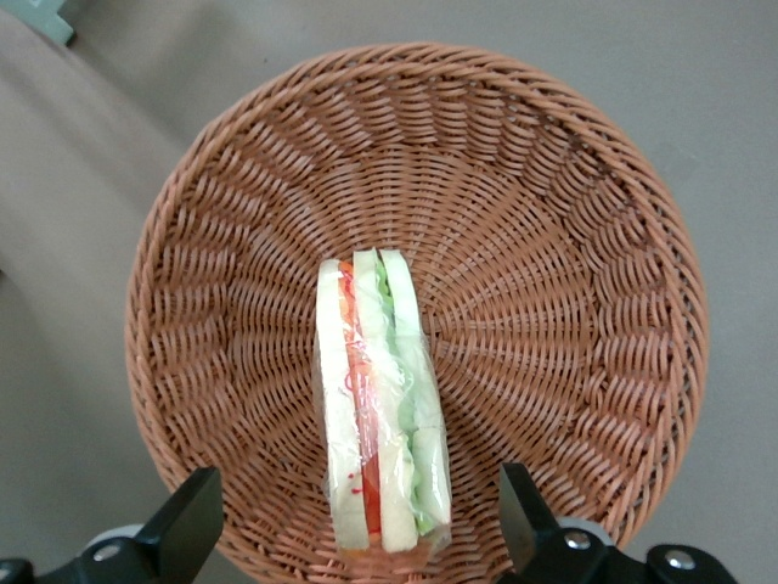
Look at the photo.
Query: how far is the basket at (584, 243) away from the gripper tips
No need to be exact.
Result: roughly 7 inches
Query: How much distance separates the camera from the sandwich at (379, 415)? No need to be exact.
Result: roughly 8 inches
